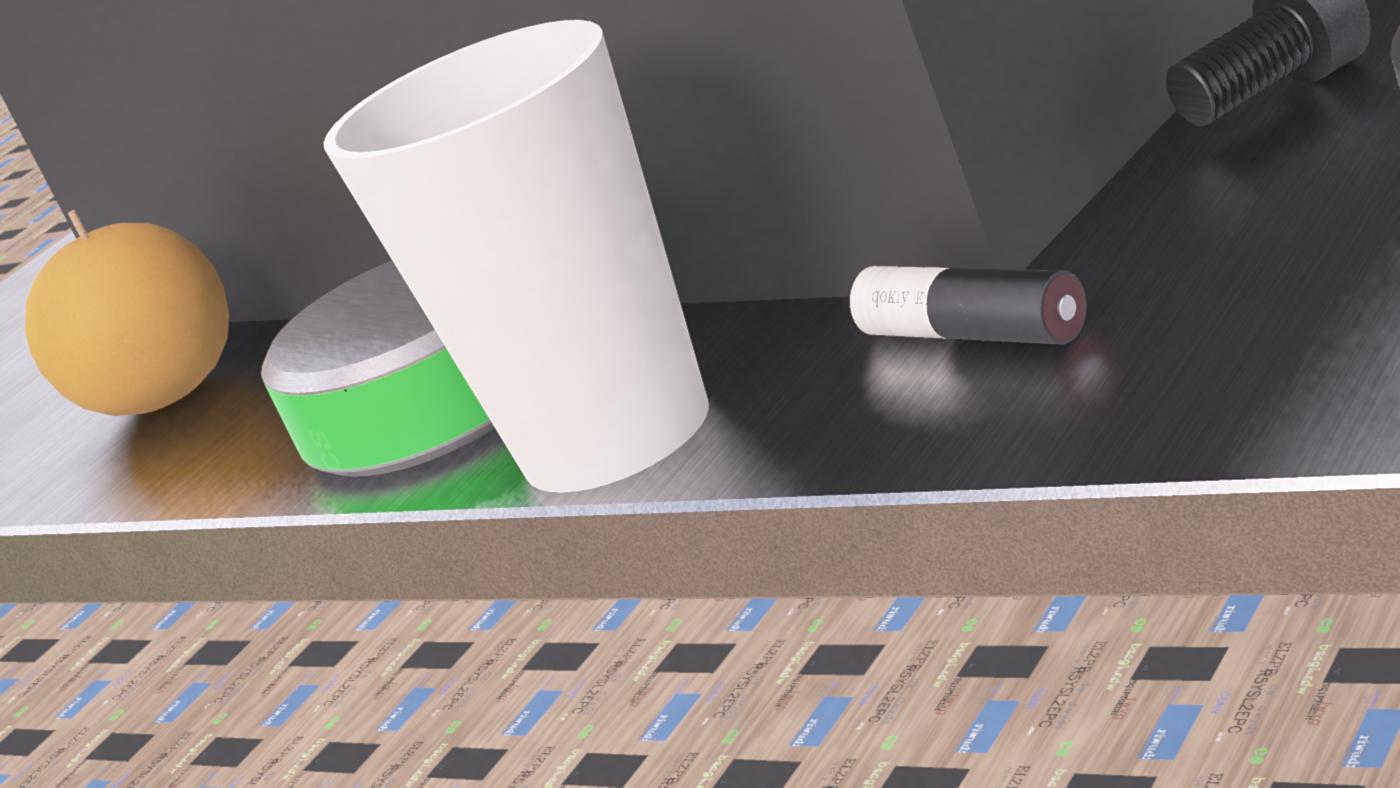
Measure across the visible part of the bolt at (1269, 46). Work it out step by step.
True size ~ 6.1 cm
Edge pixels: (1166, 87), (1367, 8)
Size in the image = sqrt((1367 - 1166)**2 + (87 - 8)**2) = 216 px
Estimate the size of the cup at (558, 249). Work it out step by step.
True size ~ 12.2 cm
Edge pixels: (443, 57), (677, 447)
Size in the image = sqrt((677 - 443)**2 + (447 - 57)**2) = 455 px
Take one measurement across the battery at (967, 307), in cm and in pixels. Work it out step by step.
True size ~ 1.8 cm
Edge pixels: (967, 339), (968, 268)
Size in the image = sqrt((968 - 967)**2 + (339 - 268)**2) = 71 px
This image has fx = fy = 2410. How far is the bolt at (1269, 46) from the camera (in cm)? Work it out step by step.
Distance = focal length * true size / size in the image = 2410 * 6.1 / 216 = 68.1 cm
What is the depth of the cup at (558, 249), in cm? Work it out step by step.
Distance = focal length * true size / size in the image = 2410 * 12.2 / 455 = 64.6 cm
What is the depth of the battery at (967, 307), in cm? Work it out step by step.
Distance = focal length * true size / size in the image = 2410 * 1.8 / 71 = 61.1 cm
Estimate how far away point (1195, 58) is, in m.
0.671
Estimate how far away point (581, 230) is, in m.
0.595
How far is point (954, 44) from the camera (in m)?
0.625
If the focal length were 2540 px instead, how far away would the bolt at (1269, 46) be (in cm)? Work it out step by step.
Distance = focal length * true size / size in the image = 2540 * 6.1 / 216 = 71.7 cm
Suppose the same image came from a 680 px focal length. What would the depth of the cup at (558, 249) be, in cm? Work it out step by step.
Distance = focal length * true size / size in the image = 680 * 12.2 / 455 = 18.2 cm
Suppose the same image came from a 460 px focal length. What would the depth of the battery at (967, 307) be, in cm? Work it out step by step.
Distance = focal length * true size / size in the image = 460 * 1.8 / 71 = 11.7 cm
